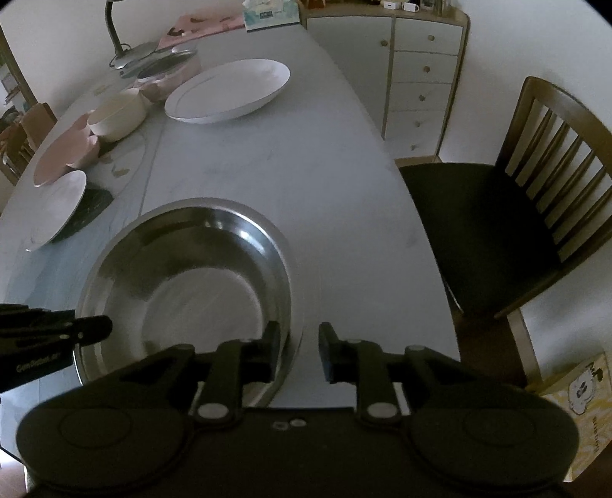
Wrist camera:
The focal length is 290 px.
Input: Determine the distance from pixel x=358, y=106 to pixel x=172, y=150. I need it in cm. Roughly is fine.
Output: 27 cm.
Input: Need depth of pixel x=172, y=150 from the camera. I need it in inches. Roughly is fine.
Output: 14 in.
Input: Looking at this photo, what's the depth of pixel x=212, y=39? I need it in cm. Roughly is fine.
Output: 67 cm.
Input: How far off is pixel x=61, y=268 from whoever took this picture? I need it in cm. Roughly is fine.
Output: 27 cm.
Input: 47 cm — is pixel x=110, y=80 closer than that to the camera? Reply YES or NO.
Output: NO.
